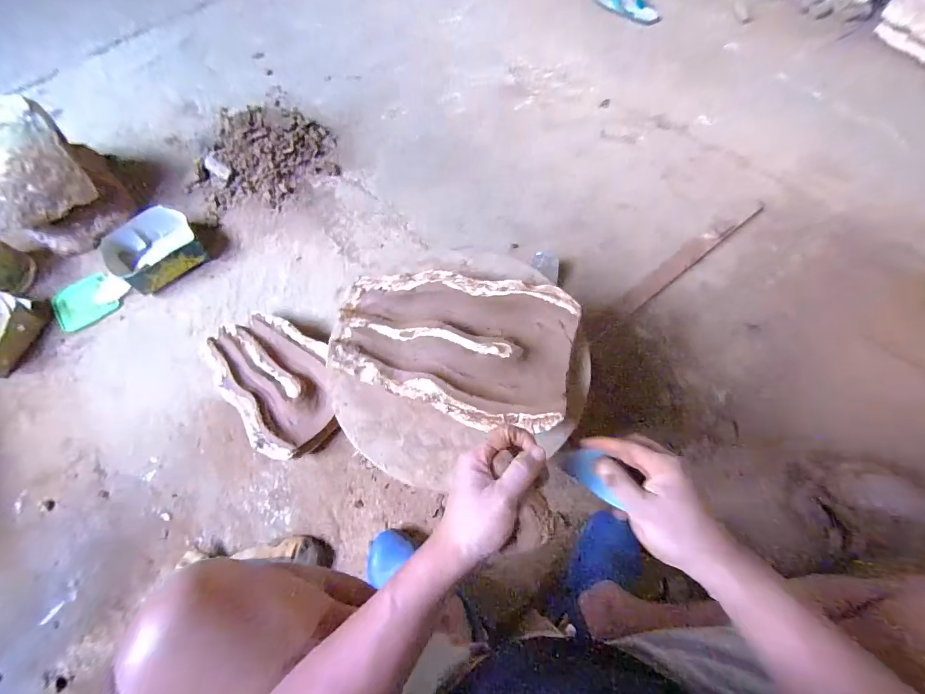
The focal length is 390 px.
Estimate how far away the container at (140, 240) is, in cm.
102.0
